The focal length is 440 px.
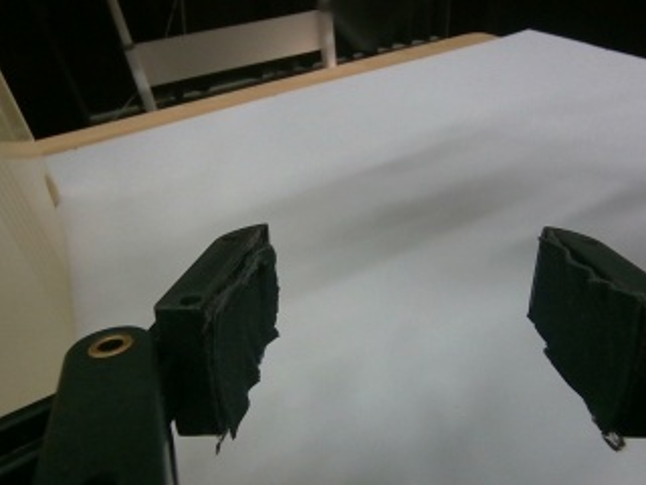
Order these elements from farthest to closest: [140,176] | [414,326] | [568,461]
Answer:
[140,176]
[414,326]
[568,461]

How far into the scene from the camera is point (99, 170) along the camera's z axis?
39.9 centimetres

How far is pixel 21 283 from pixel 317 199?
18.9 centimetres

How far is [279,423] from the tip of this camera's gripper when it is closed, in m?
0.118

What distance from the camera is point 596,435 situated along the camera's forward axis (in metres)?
0.172

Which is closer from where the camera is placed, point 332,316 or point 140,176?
point 332,316

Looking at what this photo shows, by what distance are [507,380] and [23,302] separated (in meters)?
0.213

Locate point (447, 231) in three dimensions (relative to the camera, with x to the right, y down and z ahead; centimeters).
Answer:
(8.3, -0.7, 28.6)

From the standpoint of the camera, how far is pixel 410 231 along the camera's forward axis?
0.290 metres

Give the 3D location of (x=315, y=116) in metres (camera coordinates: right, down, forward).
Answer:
(-0.006, -0.128, 0.448)

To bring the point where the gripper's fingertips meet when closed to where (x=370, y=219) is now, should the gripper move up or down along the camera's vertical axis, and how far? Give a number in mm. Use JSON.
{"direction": "up", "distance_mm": 24}

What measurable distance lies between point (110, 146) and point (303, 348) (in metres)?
0.320

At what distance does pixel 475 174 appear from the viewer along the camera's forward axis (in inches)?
13.22

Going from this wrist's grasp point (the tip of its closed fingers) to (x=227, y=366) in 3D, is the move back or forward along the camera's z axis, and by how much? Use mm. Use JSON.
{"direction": "back", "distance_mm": 35}

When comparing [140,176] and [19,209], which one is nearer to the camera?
[19,209]

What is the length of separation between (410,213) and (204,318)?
0.823 feet

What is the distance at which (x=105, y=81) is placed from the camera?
1.821 m

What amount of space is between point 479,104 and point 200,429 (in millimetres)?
440

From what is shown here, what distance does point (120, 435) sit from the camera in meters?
0.054

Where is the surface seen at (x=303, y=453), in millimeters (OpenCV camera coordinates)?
(-8, 88, 184)

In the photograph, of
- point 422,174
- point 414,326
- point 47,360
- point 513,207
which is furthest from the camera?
point 422,174

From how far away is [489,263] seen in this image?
0.847ft

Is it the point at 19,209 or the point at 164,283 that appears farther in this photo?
the point at 164,283

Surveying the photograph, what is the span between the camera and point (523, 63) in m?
0.519

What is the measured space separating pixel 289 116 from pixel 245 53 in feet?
4.438

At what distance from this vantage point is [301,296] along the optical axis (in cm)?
25.5

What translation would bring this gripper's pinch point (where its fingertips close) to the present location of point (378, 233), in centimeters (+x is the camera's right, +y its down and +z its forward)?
(1.8, -1.4, 18.0)
